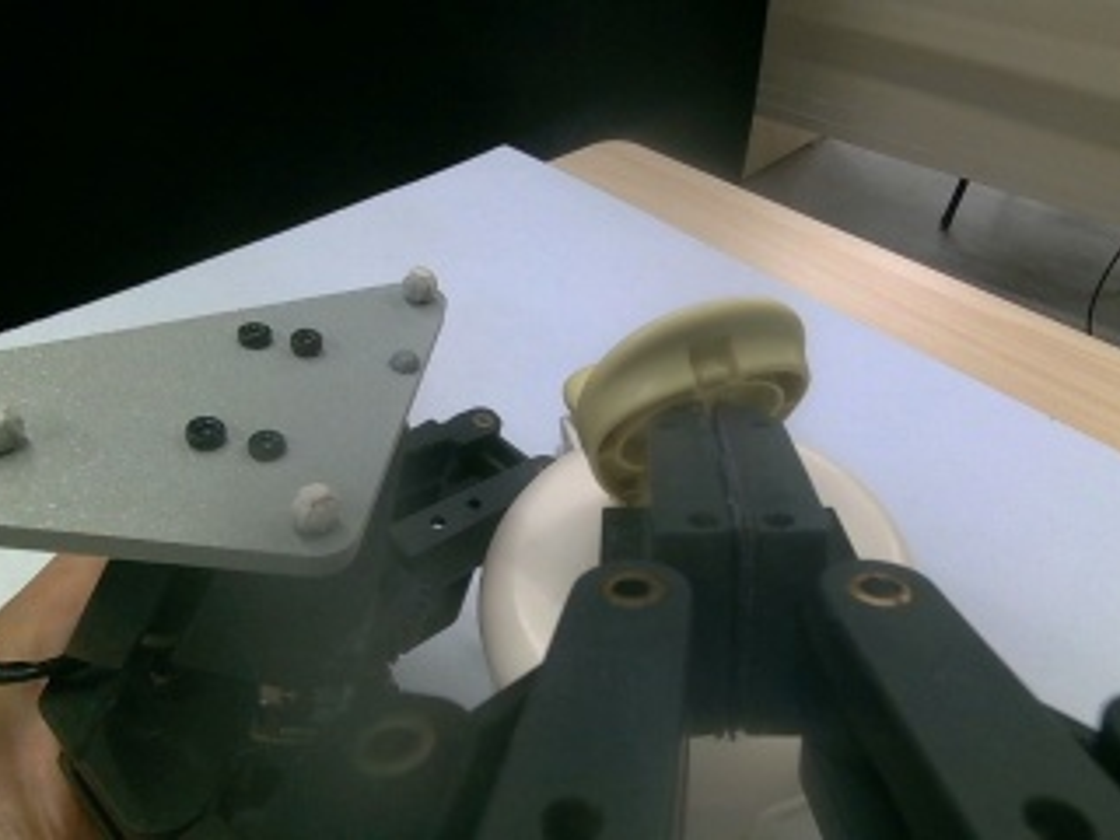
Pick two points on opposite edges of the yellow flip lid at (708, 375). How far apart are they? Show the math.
Physical span: about 3.3 cm
Opposite edges: (585, 447), (800, 322)
Span in pixels = sqrt((800 - 585)^2 + (447 - 322)^2) = 249 px
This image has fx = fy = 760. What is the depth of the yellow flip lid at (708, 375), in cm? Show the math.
Distance = focal length * physical span / span in pixels = 760 * 3.3 / 249 = 10.1 cm
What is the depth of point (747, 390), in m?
0.106
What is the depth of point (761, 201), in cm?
50.7
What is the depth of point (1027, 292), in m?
1.501
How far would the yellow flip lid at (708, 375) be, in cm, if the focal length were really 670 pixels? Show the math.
Distance = focal length * physical span / span in pixels = 670 * 3.3 / 249 = 8.9 cm
